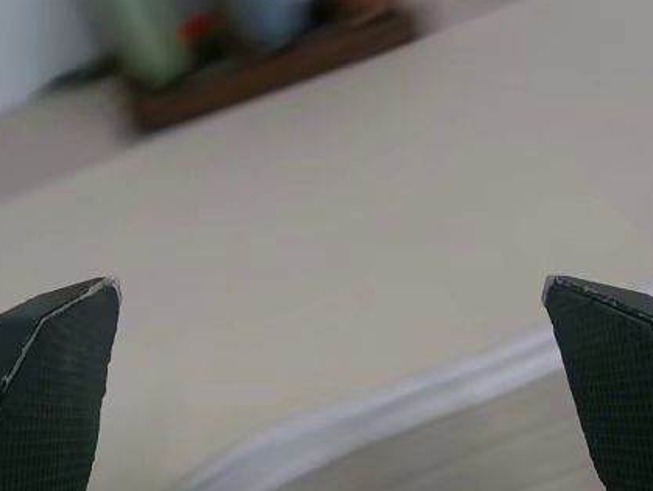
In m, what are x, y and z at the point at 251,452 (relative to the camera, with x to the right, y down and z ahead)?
(-0.021, 0.057, 0.168)

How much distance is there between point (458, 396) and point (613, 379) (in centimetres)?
8.5

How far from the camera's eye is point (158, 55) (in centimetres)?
36.7

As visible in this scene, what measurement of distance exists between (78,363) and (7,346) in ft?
0.051

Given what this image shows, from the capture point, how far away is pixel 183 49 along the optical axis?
15.17 inches

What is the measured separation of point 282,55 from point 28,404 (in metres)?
0.357

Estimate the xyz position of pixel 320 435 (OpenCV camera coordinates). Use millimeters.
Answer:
(-2, 52, 168)

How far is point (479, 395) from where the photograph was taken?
0.167m

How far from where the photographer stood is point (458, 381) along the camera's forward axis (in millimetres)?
172

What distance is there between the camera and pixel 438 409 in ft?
0.547

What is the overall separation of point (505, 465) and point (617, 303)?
0.078m

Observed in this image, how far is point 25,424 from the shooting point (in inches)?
2.56

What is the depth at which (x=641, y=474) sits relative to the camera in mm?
80

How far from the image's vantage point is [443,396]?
16.9 cm

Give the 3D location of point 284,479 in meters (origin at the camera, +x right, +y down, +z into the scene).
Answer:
(-0.011, 0.061, 0.160)

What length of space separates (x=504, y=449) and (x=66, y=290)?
11.3 centimetres

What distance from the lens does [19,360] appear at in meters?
0.065
